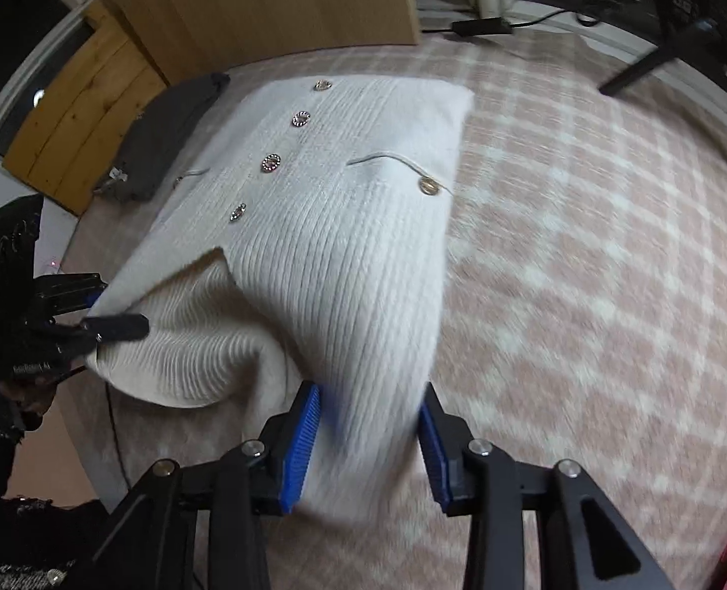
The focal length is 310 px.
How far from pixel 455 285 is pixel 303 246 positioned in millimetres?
84

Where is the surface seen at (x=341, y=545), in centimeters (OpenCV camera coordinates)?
(-1.3, 14.2, 13.3)

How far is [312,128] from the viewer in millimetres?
166

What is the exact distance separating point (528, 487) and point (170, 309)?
18.9cm

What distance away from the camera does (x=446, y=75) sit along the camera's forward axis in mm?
218

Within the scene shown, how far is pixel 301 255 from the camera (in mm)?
125

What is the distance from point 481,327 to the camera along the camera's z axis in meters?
0.150

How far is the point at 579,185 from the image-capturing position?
152 mm

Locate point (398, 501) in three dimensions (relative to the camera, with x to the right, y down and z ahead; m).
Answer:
(0.018, 0.108, 0.134)

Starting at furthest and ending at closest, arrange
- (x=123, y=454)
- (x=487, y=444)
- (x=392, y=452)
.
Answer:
(x=123, y=454) → (x=392, y=452) → (x=487, y=444)

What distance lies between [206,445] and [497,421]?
191mm

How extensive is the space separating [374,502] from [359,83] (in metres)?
0.242

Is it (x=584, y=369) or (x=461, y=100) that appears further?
(x=461, y=100)

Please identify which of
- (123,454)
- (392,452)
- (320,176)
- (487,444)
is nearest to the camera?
(487,444)

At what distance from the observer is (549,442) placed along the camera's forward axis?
12.0 centimetres

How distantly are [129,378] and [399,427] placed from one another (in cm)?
16.8

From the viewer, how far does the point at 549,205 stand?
6.14 inches

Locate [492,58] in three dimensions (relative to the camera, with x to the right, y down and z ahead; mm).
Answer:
(121, -226, 210)

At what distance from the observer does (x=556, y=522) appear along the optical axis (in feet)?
0.156

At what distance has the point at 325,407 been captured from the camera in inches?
4.44

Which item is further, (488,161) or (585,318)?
(488,161)

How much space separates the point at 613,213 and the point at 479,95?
140 millimetres
